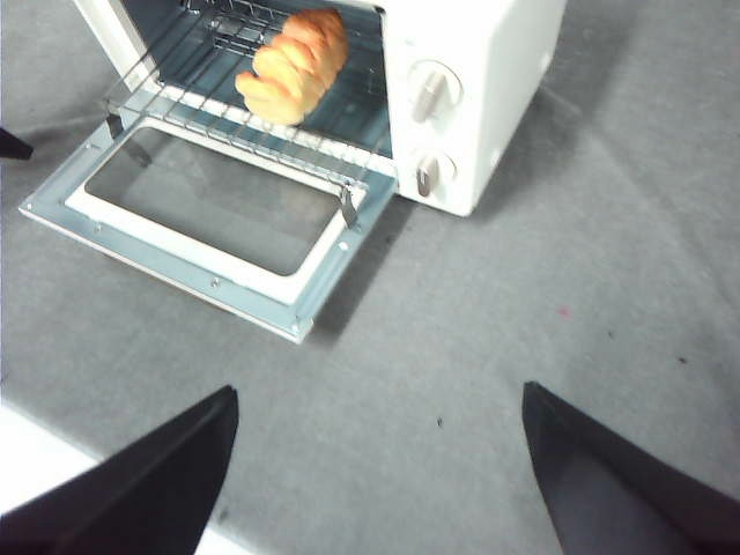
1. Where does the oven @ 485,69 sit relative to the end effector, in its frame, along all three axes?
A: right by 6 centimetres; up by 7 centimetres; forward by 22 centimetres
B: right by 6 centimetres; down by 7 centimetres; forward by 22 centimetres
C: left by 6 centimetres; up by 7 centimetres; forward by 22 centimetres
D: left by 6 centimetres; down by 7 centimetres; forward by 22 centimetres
A
